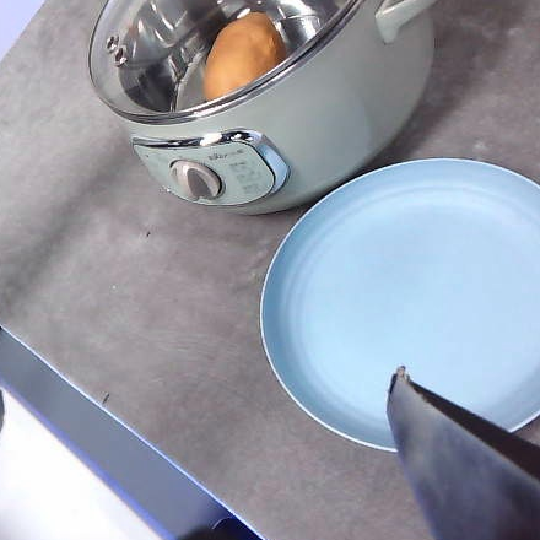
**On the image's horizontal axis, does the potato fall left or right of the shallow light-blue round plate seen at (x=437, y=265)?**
left

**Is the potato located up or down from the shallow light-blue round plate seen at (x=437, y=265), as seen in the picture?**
up

